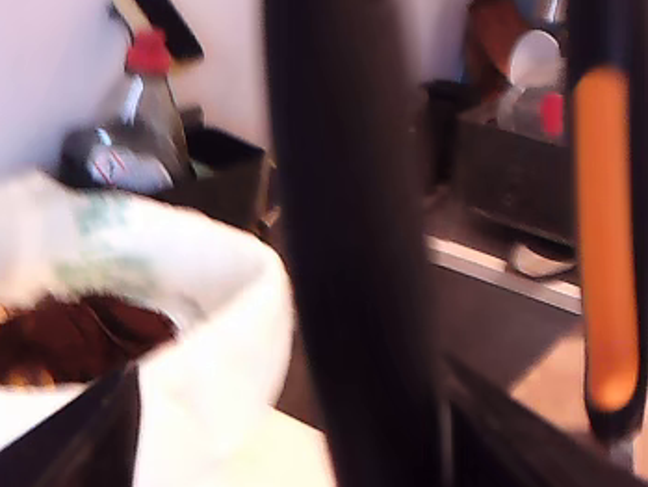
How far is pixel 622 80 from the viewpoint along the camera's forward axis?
197 mm

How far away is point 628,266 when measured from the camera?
20.3 centimetres

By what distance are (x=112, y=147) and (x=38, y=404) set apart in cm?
30.2

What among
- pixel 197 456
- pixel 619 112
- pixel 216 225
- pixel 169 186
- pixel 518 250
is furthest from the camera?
pixel 518 250

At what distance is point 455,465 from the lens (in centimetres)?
11.6

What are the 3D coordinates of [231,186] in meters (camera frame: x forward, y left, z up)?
(0.715, 0.080, 0.049)

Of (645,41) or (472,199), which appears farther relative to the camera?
(472,199)

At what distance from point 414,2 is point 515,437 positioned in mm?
1223

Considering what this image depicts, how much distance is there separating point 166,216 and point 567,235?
58.8 cm

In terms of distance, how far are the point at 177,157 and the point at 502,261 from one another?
520 mm

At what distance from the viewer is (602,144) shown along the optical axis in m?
0.200

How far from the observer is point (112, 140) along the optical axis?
0.602 meters

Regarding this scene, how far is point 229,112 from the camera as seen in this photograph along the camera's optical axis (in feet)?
2.727

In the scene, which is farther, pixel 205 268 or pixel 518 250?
pixel 518 250

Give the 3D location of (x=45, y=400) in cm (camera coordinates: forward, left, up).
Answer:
(33.6, 11.3, -6.4)

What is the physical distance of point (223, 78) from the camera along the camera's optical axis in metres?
0.806

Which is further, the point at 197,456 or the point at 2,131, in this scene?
the point at 2,131

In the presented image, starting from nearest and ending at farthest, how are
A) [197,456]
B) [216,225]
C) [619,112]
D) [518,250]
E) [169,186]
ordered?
[619,112], [197,456], [216,225], [169,186], [518,250]

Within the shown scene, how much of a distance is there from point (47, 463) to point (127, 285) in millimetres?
493

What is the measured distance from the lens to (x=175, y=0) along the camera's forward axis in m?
0.706

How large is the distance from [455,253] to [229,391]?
648 mm

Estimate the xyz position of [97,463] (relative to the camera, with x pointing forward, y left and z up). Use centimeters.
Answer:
(10.6, 2.9, -2.8)

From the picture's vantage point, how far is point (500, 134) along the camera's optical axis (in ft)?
3.417
